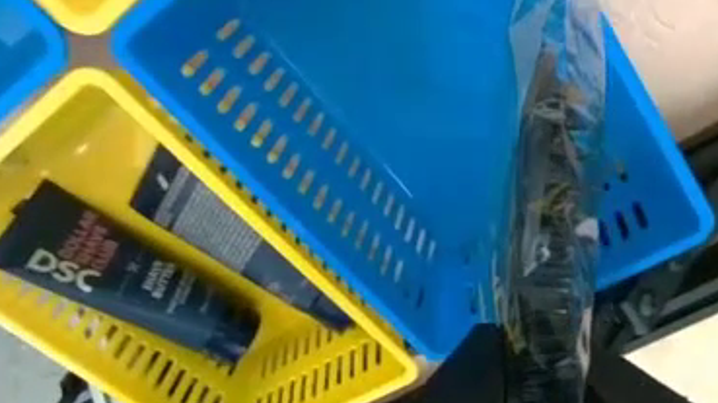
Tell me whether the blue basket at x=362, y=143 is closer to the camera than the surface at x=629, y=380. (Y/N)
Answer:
N.
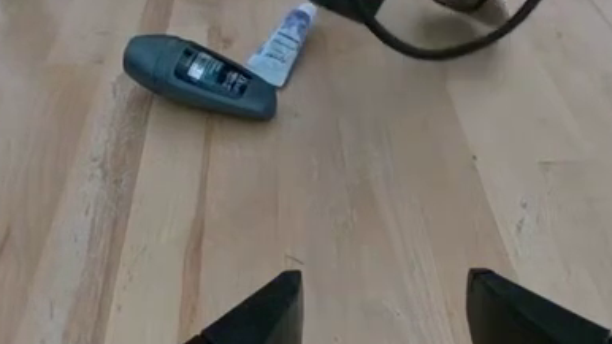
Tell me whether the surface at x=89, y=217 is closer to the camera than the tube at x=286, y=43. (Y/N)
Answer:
Y.
